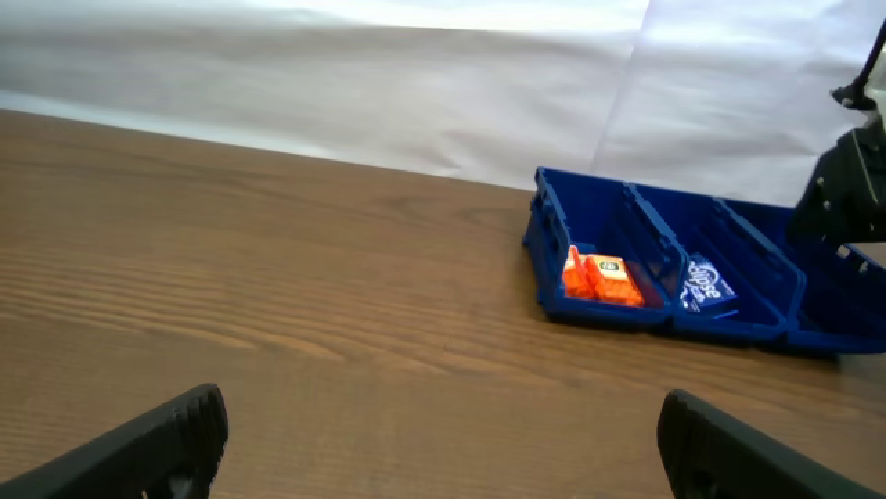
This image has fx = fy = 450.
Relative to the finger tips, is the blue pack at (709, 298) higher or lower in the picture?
higher
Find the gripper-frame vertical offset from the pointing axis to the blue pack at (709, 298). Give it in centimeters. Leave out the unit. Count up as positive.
-14
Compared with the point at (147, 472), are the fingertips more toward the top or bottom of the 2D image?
top
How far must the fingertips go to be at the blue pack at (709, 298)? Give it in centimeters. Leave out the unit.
38
